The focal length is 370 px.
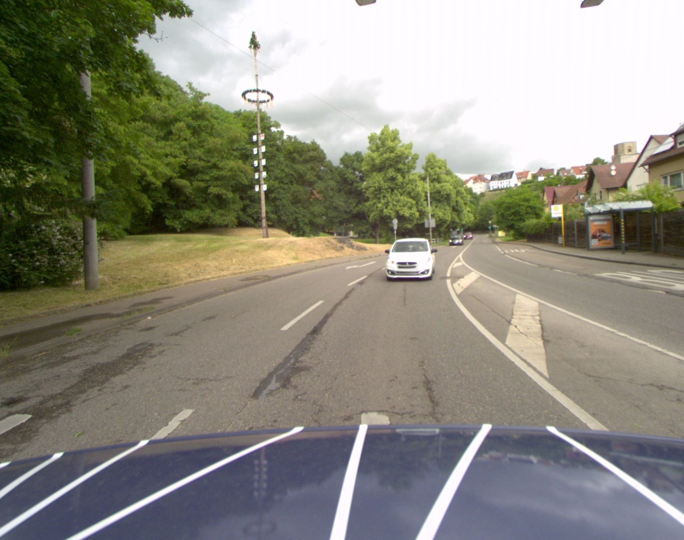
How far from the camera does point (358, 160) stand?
65854 mm

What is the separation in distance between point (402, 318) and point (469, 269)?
10274 millimetres

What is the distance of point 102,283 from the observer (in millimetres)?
12357

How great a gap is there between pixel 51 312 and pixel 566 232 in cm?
3225

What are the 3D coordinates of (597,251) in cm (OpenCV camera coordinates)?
(1591, -115, 2165)

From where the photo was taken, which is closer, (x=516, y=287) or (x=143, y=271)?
(x=516, y=287)

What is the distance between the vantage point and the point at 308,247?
88.4 ft

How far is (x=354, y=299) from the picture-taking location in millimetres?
10136

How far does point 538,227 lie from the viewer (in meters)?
38.8

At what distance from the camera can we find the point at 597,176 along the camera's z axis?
48951mm

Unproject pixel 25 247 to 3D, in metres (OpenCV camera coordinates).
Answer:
(-8.58, -0.66, 10.52)

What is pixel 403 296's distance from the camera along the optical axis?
10224mm

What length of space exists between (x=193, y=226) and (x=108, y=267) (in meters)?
24.3

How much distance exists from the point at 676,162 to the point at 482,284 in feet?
87.7

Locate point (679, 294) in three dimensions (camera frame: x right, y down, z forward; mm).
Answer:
(8468, 617, 8675)

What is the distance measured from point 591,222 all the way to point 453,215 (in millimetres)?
45170

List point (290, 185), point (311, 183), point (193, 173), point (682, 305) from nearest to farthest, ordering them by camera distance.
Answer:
point (682, 305)
point (193, 173)
point (290, 185)
point (311, 183)

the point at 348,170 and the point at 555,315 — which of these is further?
the point at 348,170

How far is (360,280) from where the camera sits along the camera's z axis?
562 inches

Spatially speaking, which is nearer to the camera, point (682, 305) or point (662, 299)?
point (682, 305)

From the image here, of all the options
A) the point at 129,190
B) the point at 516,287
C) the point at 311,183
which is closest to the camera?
the point at 516,287

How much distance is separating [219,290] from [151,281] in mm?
2805

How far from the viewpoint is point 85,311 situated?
9140 mm
